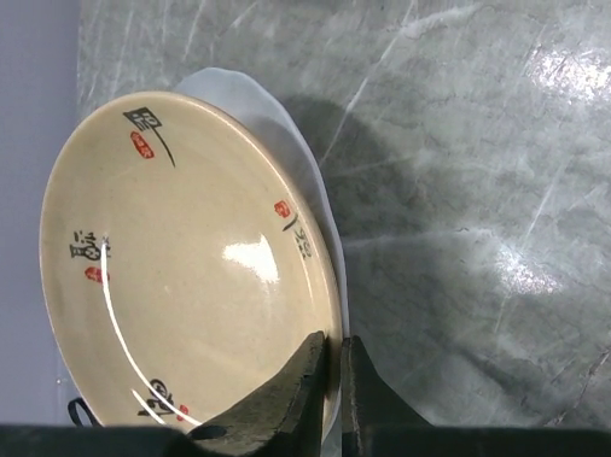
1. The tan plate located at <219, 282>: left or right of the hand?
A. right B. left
B
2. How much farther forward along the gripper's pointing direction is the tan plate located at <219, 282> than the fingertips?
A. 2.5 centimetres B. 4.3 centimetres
B
